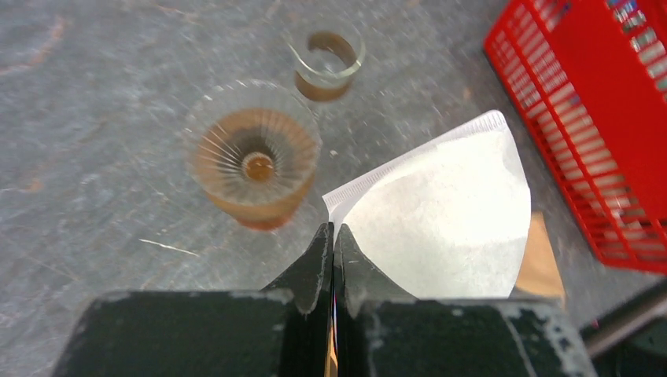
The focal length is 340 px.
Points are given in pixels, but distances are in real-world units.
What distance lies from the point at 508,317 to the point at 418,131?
0.473 meters

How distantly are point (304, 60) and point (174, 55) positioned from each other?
0.192 m

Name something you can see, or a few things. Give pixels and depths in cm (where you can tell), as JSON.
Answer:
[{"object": "ribbed dripper", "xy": [253, 165], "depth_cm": 29.2}, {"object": "mesh basket", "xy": [581, 118]}, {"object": "table", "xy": [78, 94], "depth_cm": 41.5}, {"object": "white coffee filter", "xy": [448, 228], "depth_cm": 15.7}]

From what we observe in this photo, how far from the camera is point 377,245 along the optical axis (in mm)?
151

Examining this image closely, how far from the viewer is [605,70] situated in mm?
365

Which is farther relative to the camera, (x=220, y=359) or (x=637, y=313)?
(x=637, y=313)

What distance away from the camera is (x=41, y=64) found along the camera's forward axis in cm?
41.5

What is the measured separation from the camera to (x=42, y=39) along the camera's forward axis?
0.422 metres

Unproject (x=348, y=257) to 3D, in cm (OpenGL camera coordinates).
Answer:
(0.3, -2.0, -10.2)

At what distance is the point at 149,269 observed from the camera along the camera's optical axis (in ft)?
1.266

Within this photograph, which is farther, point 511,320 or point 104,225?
point 104,225

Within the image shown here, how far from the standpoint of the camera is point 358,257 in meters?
0.102

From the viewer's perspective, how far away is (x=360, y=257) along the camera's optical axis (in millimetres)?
102

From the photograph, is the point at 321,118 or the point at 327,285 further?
the point at 321,118

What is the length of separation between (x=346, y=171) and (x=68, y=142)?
0.339 m

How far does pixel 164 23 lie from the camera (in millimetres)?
455

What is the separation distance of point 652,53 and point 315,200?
0.375m

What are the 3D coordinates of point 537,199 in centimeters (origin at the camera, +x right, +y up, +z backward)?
(29.0, -1.5, -49.3)
